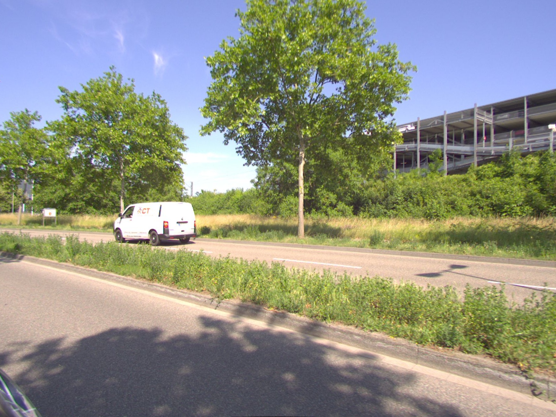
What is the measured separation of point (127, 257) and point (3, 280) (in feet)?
8.95

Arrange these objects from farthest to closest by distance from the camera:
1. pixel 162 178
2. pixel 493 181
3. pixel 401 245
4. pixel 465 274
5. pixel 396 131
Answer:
pixel 493 181 > pixel 162 178 > pixel 396 131 > pixel 401 245 > pixel 465 274

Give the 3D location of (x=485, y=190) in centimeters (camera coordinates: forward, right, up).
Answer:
(3119, 1861, 158)

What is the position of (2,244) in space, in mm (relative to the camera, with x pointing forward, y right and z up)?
(13429, -10732, -1379)

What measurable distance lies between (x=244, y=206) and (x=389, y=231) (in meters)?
41.9

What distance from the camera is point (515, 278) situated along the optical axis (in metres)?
7.49

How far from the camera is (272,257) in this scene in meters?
11.3

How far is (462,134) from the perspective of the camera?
67020mm

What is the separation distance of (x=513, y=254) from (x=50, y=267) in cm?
1326

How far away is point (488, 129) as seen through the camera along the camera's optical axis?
221 feet

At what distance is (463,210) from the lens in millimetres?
28782

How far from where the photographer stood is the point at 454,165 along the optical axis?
6738cm

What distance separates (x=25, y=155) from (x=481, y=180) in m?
43.5

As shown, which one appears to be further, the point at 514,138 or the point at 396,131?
the point at 514,138

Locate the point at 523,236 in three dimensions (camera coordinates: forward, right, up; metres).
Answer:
(15.47, 10.93, -1.20)

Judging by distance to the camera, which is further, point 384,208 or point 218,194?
point 218,194

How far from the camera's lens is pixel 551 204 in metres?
23.7

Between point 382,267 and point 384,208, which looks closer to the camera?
point 382,267

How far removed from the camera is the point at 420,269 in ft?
28.6

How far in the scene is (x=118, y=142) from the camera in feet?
76.1

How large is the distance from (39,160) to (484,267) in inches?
1524

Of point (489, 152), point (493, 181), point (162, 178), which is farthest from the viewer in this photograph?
point (489, 152)

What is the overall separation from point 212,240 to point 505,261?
12.3m
